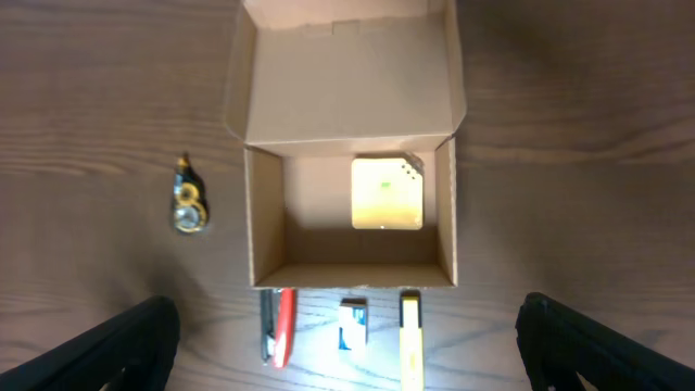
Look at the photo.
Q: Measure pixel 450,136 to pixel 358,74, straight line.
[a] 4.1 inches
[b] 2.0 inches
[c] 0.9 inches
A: [a] 4.1 inches
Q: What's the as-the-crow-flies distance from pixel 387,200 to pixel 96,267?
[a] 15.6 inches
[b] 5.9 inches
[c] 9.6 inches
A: [a] 15.6 inches
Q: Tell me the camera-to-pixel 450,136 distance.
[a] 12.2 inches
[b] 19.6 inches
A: [a] 12.2 inches
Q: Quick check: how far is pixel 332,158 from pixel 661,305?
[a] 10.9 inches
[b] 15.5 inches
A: [b] 15.5 inches
